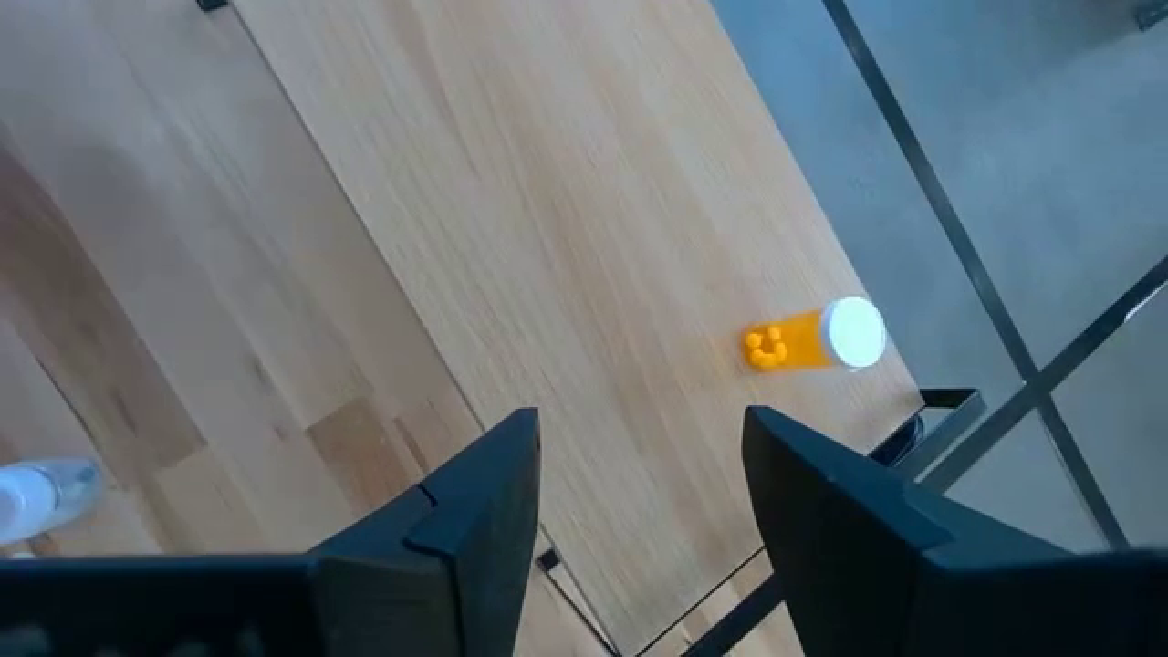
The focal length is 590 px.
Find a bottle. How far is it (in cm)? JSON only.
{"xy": [50, 490], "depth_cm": 26.0}
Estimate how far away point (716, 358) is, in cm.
26.6
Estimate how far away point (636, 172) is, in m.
0.26
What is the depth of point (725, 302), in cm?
27.1
